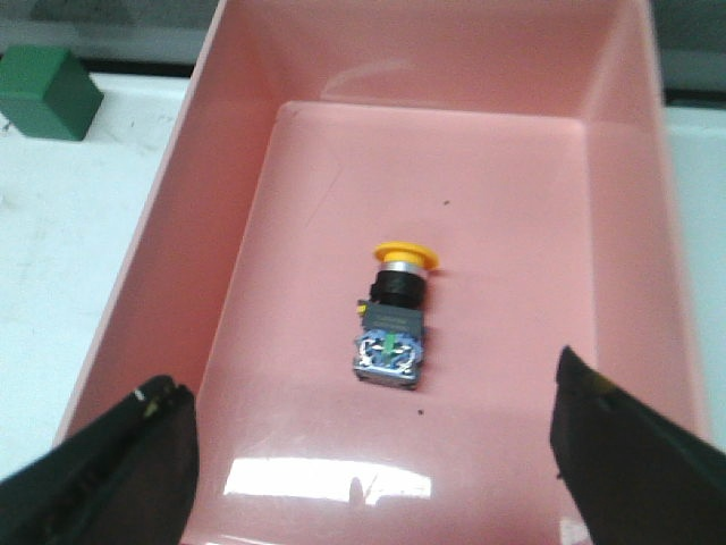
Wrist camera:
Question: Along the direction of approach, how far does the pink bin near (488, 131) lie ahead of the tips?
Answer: 0.295 m or so.

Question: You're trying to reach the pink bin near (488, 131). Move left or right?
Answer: Right!

